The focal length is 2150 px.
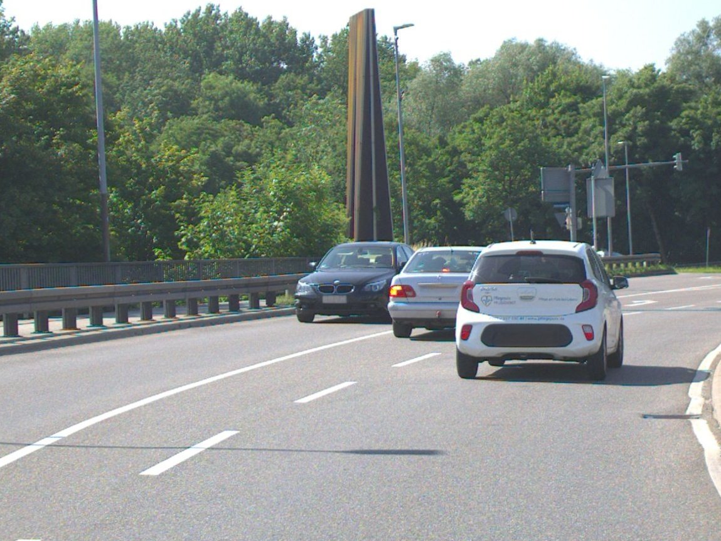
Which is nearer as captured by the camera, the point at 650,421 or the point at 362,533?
the point at 362,533

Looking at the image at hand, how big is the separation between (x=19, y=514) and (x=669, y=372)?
562 inches

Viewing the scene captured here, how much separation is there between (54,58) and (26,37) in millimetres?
1497

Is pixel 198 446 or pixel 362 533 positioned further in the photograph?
pixel 198 446

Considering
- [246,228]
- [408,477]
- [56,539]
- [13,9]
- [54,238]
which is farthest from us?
[246,228]

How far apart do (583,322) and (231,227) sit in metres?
32.3

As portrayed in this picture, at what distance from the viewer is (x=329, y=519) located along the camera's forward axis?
467 inches

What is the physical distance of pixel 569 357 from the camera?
22139 mm

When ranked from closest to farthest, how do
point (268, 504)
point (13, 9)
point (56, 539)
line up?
1. point (56, 539)
2. point (268, 504)
3. point (13, 9)

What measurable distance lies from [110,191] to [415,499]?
35.0 meters

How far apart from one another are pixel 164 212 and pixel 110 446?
1641 inches

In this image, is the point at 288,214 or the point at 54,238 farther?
the point at 288,214

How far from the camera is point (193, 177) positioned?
59.3m

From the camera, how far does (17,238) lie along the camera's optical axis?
4273cm

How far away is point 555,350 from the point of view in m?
22.2

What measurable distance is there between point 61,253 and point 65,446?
30.7 meters

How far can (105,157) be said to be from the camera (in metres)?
46.3

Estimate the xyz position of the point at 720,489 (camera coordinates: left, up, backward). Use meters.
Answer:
(-2.22, -1.34, -13.24)

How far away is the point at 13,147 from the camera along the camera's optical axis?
43184 mm

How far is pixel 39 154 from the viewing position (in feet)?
143

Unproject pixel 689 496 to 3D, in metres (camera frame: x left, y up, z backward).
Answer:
(-1.97, -1.35, -12.86)

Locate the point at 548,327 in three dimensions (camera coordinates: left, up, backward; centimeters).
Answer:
(-194, -59, -2221)

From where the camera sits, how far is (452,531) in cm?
1155
